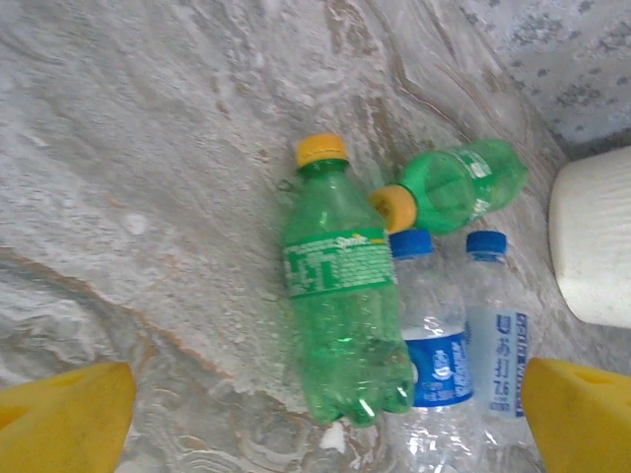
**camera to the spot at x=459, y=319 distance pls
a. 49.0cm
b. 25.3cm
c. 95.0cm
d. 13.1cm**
b. 25.3cm

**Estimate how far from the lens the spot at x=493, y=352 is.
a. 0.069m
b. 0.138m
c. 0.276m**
c. 0.276m

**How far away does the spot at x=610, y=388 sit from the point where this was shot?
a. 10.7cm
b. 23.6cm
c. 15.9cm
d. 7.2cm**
d. 7.2cm

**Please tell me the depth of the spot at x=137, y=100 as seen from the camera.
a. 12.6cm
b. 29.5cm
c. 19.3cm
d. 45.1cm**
c. 19.3cm

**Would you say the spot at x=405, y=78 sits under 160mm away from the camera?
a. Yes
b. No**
b. No

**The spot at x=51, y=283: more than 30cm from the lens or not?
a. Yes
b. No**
b. No

